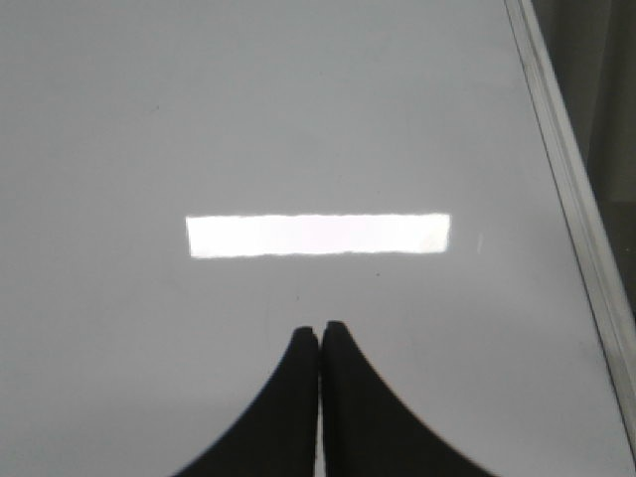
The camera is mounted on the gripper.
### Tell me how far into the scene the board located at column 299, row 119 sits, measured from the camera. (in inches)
12.4

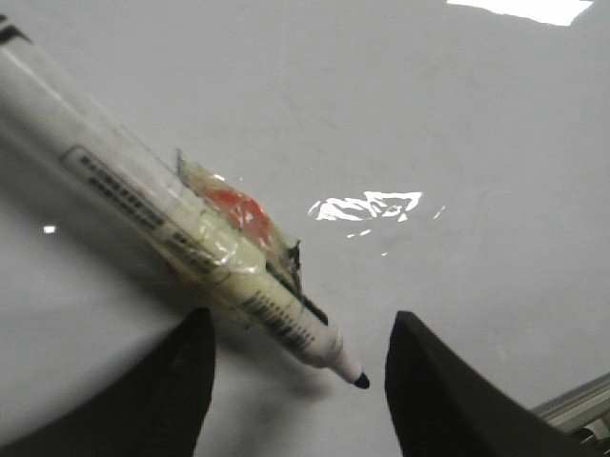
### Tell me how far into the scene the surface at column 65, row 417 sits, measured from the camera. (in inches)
2.6

